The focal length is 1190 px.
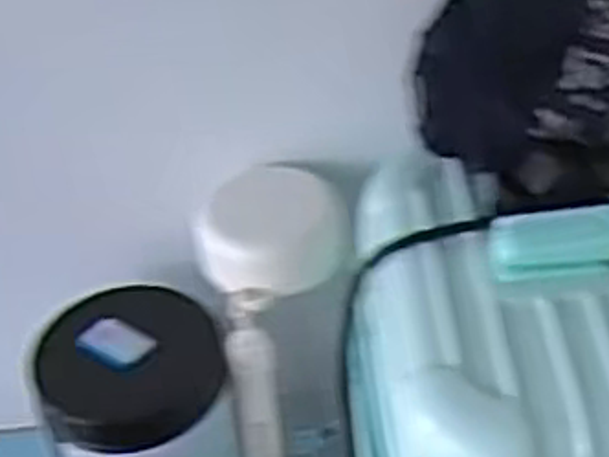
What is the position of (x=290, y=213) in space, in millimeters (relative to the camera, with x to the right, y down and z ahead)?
(-6, -7, 559)

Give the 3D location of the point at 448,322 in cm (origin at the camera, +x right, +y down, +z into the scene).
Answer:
(5.7, 3.7, 46.7)

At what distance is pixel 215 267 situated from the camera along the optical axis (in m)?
0.56

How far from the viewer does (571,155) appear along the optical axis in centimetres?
49.9

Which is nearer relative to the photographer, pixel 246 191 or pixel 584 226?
pixel 584 226

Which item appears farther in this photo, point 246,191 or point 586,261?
point 246,191

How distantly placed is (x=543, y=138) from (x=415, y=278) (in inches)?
3.21

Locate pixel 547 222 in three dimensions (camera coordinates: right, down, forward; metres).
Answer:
(0.100, -0.003, 0.481)

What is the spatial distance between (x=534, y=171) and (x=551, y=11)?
0.07m

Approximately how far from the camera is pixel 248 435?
0.59 m

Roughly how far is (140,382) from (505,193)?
19.0cm

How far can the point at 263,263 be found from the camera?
556 millimetres

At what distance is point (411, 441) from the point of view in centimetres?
45.7

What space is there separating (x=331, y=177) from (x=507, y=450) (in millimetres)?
187

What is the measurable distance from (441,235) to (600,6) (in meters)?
0.12

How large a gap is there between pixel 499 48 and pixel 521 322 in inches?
4.69

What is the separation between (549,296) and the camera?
1.558ft

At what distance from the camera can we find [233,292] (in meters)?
0.56

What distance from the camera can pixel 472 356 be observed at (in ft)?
1.49

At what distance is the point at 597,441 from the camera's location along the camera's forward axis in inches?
16.78
